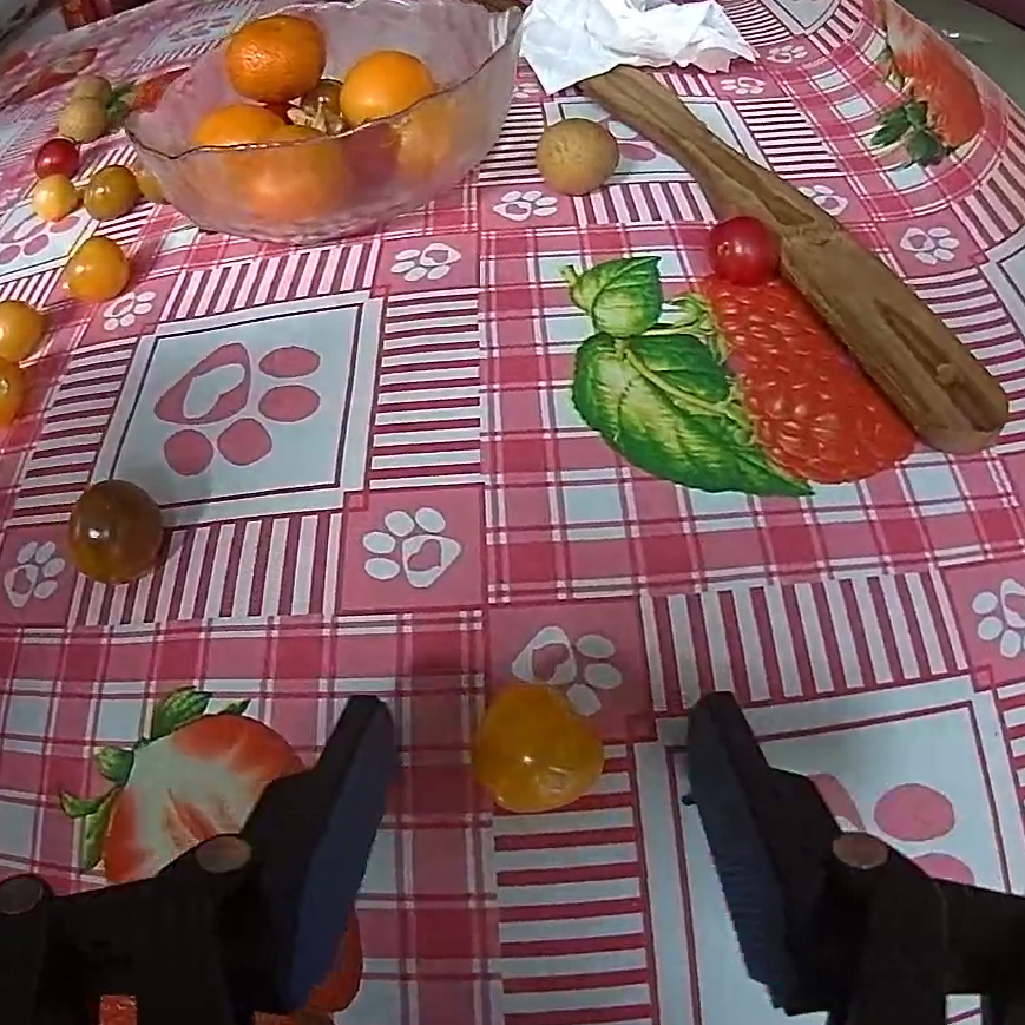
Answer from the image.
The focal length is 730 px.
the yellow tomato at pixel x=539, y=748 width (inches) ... 0.8
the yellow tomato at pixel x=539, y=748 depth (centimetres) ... 11.1
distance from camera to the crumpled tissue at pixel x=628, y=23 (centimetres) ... 23.5
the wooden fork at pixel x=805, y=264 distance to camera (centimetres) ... 17.9
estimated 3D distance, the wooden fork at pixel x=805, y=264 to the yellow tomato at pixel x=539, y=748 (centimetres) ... 14.6
